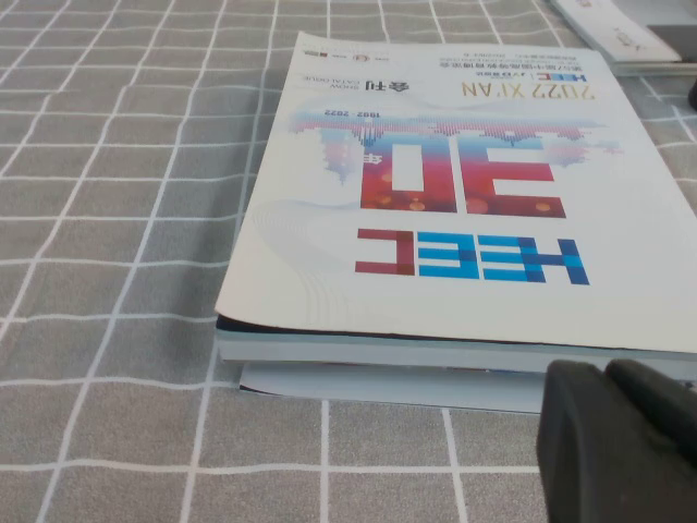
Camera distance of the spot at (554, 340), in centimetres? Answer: 24.5 cm
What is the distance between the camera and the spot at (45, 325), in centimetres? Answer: 30.8 cm
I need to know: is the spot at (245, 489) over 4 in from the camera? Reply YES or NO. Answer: YES
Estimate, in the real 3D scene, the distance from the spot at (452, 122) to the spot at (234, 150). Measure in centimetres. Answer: 13.6 cm
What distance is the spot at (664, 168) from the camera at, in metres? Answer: 0.337 m
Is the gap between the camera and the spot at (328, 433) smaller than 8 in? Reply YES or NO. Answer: NO
